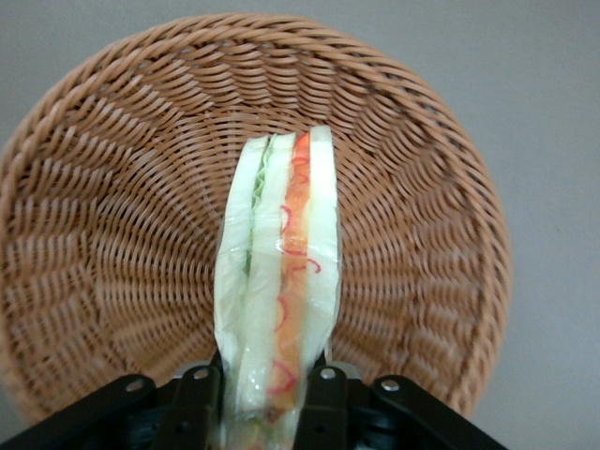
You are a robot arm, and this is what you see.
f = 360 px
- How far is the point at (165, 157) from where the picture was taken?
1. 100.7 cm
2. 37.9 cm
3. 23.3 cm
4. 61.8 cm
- 3
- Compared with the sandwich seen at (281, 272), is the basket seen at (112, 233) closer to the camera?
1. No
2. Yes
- 1
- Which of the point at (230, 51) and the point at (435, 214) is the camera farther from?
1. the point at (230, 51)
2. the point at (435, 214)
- 2
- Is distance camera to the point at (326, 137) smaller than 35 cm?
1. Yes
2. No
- 1
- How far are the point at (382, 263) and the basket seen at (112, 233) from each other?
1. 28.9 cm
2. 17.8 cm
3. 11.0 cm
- 2
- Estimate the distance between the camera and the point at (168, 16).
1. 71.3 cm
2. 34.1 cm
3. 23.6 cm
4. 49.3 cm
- 3
